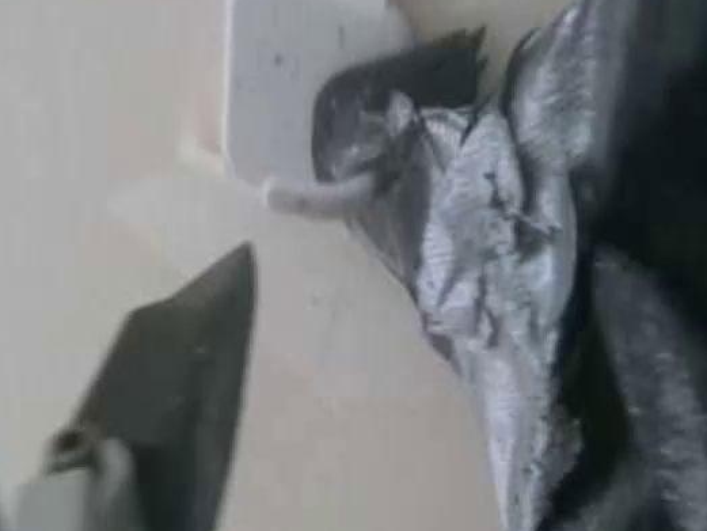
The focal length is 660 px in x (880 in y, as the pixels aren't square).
The distance from the spot at (202, 83) to the white hook at (293, 80) is 45mm.
The white hook at (293, 80) is at a depth of 171mm.
From the lens, the spot at (467, 3) is about 159mm away.
